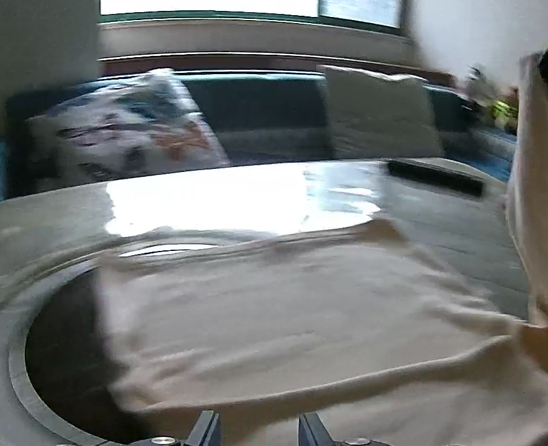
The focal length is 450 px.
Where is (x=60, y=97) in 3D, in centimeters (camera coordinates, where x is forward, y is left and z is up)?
(164.9, 85.1, 54.6)

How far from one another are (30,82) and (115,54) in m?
0.737

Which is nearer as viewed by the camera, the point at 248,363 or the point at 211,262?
the point at 248,363

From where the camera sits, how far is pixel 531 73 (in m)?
0.177

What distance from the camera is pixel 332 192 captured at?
57.5 centimetres

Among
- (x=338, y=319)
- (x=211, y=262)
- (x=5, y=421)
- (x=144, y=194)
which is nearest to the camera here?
(x=5, y=421)

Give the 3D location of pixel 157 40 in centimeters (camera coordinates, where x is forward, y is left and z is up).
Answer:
(238.8, 64.5, 107.2)

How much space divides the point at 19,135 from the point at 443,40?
2.559 metres

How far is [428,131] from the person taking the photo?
2.161 metres

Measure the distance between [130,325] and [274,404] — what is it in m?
0.121

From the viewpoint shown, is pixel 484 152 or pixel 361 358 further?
pixel 484 152

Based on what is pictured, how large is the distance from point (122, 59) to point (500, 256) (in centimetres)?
211.2

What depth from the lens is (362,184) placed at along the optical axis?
62.3cm

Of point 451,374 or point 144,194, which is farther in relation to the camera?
point 144,194

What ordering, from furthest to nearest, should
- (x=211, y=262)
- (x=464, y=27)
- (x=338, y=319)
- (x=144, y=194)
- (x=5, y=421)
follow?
(x=464, y=27) > (x=144, y=194) > (x=211, y=262) > (x=338, y=319) > (x=5, y=421)

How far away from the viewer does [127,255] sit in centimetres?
39.4

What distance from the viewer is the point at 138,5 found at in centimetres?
240.9

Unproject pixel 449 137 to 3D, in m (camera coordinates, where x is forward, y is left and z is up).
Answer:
(2.320, -0.953, 0.501)

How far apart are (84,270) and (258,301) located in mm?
161

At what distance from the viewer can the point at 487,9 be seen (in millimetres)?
2310

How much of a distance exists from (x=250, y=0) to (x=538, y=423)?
2909mm

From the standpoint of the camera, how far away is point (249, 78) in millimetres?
1950

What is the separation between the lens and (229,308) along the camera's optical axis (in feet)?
1.051
